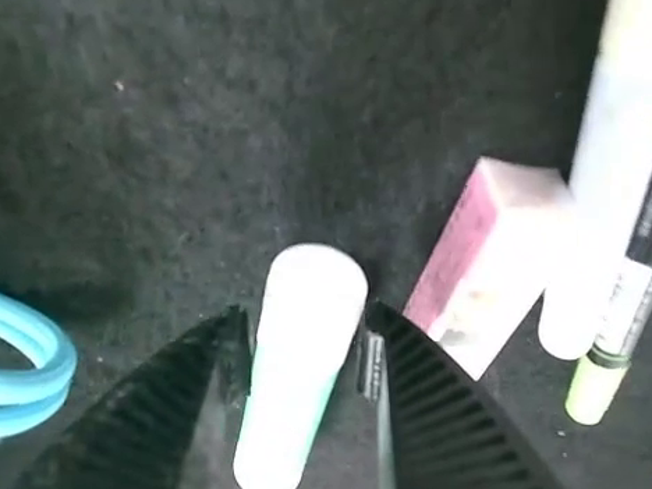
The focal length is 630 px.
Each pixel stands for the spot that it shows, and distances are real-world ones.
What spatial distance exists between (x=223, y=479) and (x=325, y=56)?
0.15m

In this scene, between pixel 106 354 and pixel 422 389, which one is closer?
pixel 422 389

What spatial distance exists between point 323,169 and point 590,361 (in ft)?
0.26

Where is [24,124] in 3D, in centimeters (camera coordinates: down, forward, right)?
(-2.1, 11.1, -5.4)

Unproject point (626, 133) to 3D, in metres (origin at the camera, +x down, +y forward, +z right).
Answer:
(-0.017, 0.101, 0.047)

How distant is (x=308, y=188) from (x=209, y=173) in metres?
0.02

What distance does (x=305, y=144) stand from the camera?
0.12 metres

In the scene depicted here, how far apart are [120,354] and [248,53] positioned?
0.09m

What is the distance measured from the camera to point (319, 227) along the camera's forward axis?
0.423 feet

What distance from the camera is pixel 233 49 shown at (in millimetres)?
102

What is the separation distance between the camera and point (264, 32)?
10.0 centimetres

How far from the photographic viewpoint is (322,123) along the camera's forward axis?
111mm

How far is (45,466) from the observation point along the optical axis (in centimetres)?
8.6

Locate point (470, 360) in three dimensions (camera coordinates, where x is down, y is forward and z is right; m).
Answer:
(0.025, 0.137, 0.031)

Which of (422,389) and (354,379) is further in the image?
(354,379)

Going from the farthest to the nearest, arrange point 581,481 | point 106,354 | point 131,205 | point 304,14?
point 581,481, point 106,354, point 131,205, point 304,14

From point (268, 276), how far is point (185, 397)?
1.63 inches

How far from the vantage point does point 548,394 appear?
0.17 metres

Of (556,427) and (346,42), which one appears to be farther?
(556,427)

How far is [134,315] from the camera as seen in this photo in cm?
14.8

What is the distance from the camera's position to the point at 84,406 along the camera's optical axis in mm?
177

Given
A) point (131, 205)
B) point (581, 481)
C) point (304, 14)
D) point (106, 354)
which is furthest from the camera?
point (581, 481)

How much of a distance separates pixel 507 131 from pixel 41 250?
0.320 feet
